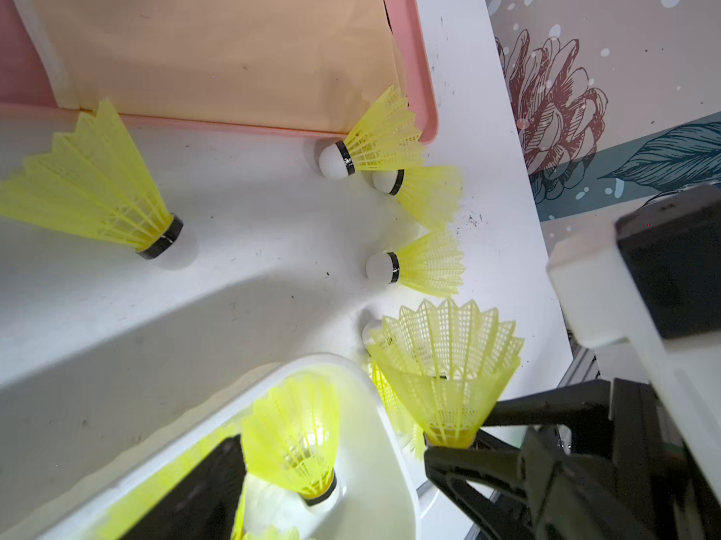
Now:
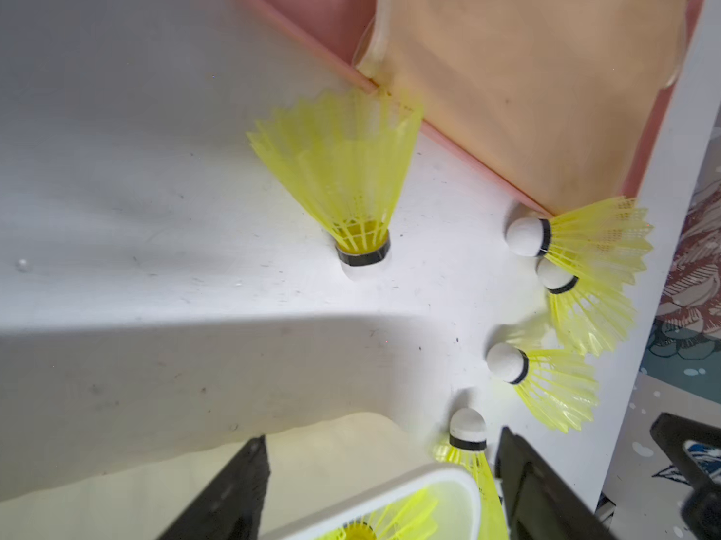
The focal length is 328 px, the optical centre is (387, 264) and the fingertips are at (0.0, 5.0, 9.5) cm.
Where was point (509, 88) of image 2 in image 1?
[240, 56]
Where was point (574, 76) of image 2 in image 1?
[300, 19]
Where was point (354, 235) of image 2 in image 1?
[130, 231]
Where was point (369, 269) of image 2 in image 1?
[194, 256]
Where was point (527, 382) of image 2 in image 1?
[413, 273]
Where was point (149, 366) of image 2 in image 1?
[14, 425]
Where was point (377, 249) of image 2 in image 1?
[164, 232]
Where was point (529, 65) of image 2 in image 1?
[247, 30]
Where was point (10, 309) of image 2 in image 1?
out of view
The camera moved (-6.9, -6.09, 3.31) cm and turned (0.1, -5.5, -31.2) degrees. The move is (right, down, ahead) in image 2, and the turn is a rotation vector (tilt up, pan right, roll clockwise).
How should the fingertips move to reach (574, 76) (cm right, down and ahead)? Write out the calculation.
Same point in image 1: (300, 19)
Lens distortion: small, but non-square pixels can throw off triangulation
Estimated depth ≈ 22.2 cm
Right of the camera ≈ 12.7 cm
Down from the camera ≈ -12.0 cm
Offset = (right, down, depth) - fingertips = (12.7, -12.0, 22.2) - (0.0, 5.0, 9.5) = (12.7, -17.0, 12.7) cm
Between the fingers? no
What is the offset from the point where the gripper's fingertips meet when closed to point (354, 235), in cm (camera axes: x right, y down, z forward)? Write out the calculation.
Same point in image 1: (130, 231)
Lens distortion: small
With the camera's turn undone = (130, 231) rotated by (-0.1, 5.5, 31.2) degrees = (226, 121)
Shift in x = 226 - 354 = -128 px
Pixels from centre = 226 - 387 = -161 px
Depth = (focal length · move right - pixels from centre · move ahead) / shift = (328 · (-6.9) - (-161) · 3.31) / (-128) = (-2263.2 - (-532.91)) / (-128) = -1730.29 / (-128) = 13.5 cm
Right of the camera = (x - centre x) · depth / focal length = (354 - 387) · 13.5 / 328 = -1.4 cm
Down from the camera = (y - centre y) · depth / focal length = (235 - 264) · 13.5 / 328 = -1.2 cm
Offset = (right, down, depth) - fingertips = (-1.4, -1.2, 13.5) - (0.0, 5.0, 9.5) = (-1.4, -6.2, 4.0) cm
Between the fingers? no
